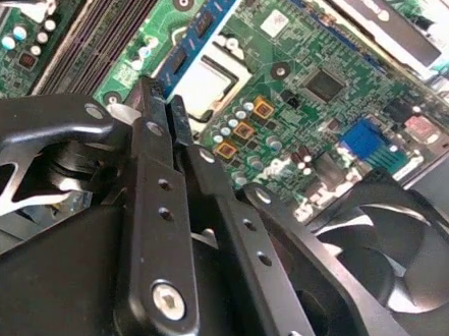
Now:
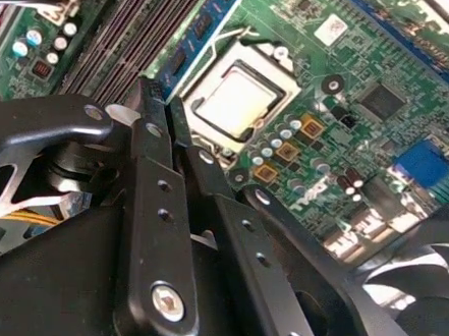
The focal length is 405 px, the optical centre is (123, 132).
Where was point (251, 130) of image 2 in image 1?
[211, 112]
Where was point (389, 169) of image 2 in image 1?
[336, 146]
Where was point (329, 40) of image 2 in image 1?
[274, 32]
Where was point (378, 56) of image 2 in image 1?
[317, 45]
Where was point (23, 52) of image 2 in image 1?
[11, 45]
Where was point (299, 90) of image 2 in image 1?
[251, 76]
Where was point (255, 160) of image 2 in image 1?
[215, 138]
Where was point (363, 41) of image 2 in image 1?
[303, 32]
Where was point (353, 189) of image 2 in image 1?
[304, 164]
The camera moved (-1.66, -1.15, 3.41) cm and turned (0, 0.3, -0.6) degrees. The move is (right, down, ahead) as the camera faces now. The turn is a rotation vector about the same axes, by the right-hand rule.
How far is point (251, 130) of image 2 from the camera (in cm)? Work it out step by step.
In image 1: (211, 112)
Lens distortion: small
With the camera's turn undone = (211, 112) rotated by (0, -0.3, 0.6) degrees = (209, 113)
Shift in x = 209 - 251 = -42 px
Pixels from centre = 209 - 123 = 86 px
Depth = (focal length * move right - pixels from centre * move ahead) / shift = (405 * (-1.66) - 86 * 3.41) / (-42) = (-672.3 - 293.26) / (-42) = -965.56 / (-42) = 23.0 cm
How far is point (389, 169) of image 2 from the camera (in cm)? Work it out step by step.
In image 1: (336, 146)
Lens distortion: small
With the camera's turn undone = (336, 146) rotated by (0, -0.3, 0.6) degrees = (333, 148)
Shift in x = 333 - 389 = -56 px
Pixels from centre = 333 - 123 = 210 px
Depth = (focal length * move right - pixels from centre * move ahead) / shift = (405 * (-1.66) - 210 * 3.41) / (-56) = (-672.3 - 716.1) / (-56) = -1388.4 / (-56) = 24.8 cm
